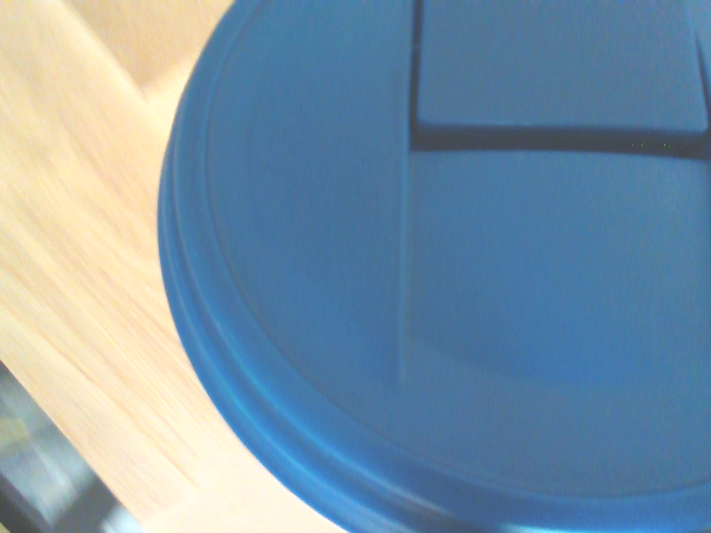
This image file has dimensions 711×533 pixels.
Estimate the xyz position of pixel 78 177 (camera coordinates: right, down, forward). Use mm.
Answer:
(-150, -50, 368)

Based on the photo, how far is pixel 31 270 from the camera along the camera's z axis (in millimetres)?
372

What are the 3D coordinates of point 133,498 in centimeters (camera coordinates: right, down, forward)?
(-12.8, 13.3, 39.3)

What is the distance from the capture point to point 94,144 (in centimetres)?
36.7

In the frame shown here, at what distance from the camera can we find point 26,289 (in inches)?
14.65

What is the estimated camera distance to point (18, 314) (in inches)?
14.69

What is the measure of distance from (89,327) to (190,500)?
117 millimetres

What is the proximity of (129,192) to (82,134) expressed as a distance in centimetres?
3.8

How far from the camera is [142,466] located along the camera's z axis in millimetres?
391

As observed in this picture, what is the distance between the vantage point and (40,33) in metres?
0.358

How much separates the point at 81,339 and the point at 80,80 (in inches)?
5.56

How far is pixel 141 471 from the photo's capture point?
392mm

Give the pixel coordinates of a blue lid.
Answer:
[444,278]

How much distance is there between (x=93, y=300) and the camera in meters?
0.378

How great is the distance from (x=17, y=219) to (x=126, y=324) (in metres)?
0.081
